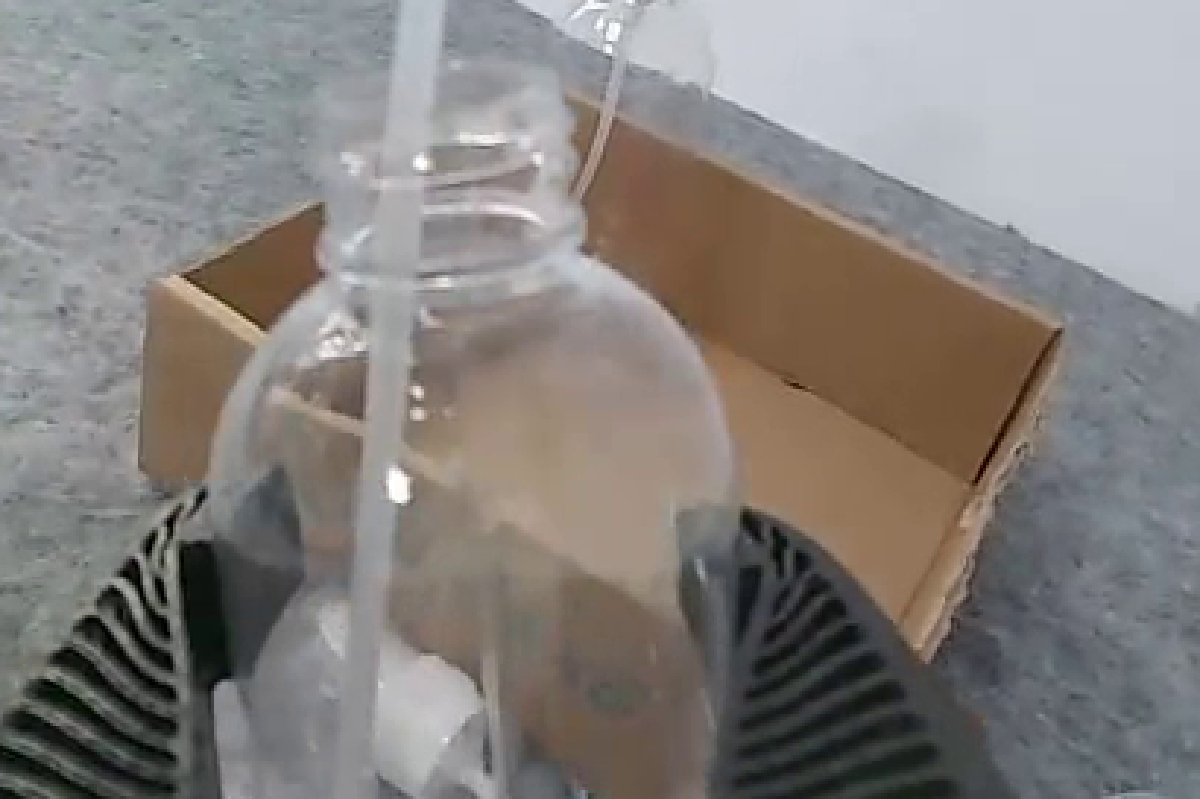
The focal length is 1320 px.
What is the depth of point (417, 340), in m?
0.109
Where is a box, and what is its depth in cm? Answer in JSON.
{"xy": [879, 379], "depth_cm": 36.4}
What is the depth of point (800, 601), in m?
0.109
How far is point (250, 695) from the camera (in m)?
0.115
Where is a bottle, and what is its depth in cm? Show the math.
Pixel: (560, 487)
Edge pixels: (209, 506), (736, 506)
Size in the image = 736 − 209 = 527 px
Actual size ≈ 4.7 cm
Distance from the camera = focal length × actual size / size in the image = 1320 × 4.7 / 527 = 11.8 cm
